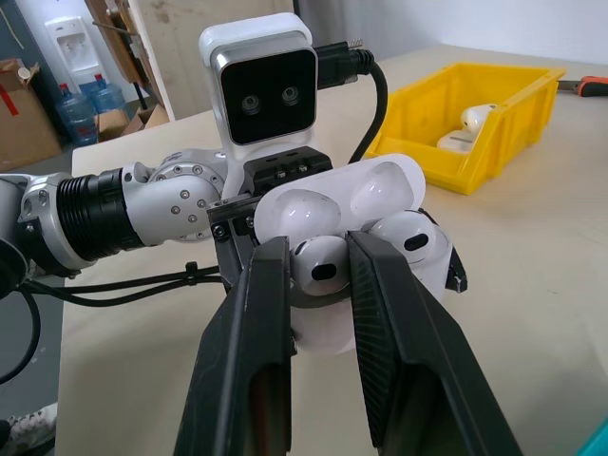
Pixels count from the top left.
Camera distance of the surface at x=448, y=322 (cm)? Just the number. 6.5
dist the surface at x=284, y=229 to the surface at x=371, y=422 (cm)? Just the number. 5.2
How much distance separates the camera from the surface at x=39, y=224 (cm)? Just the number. 22.2
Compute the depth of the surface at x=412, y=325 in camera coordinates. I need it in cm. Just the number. 6.3
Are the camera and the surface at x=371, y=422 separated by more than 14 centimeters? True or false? false
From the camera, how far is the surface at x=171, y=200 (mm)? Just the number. 232
